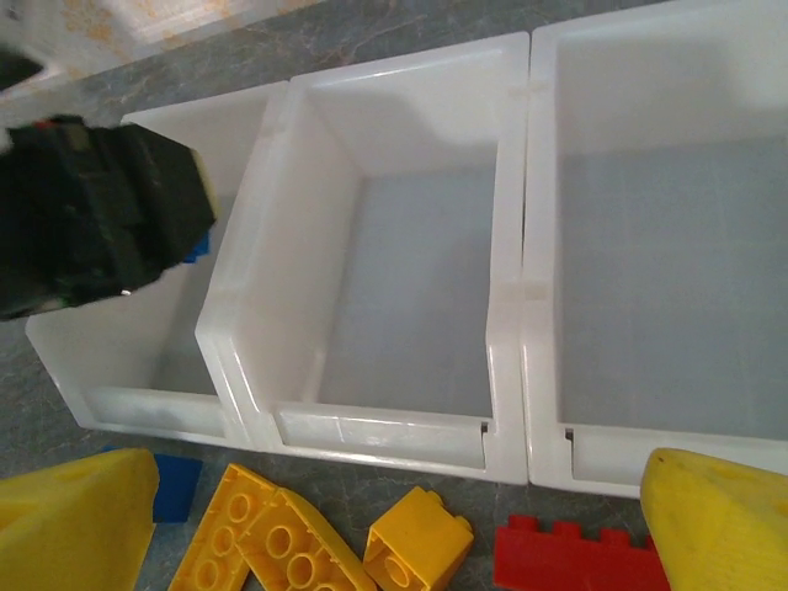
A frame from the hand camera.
In this image, the tray at (525, 296) sits on the gripper's right.
Depth-wise, along the approach, the red lego at (573, 557) lies in front of the fingers by 39 mm.
To reach the red lego at (573, 557), the hand has to go right.
To point straight at the red lego at (573, 557), the robot's hand shifts in its camera picture down.
